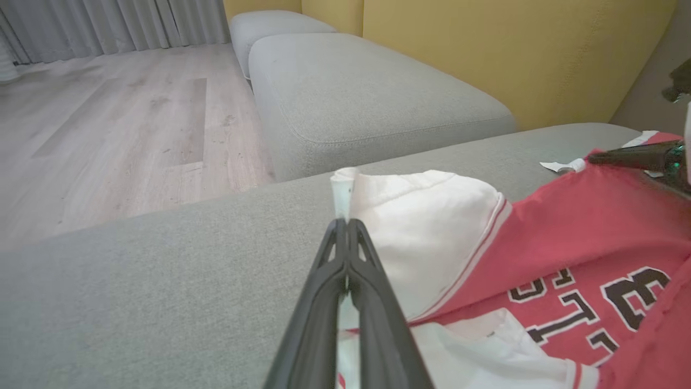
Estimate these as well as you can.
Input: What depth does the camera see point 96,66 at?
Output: 2155 millimetres from the camera.
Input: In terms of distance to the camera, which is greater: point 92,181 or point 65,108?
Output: Probably point 65,108.
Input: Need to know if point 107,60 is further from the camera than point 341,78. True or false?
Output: true
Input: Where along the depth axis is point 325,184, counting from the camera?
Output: 328 millimetres or so.
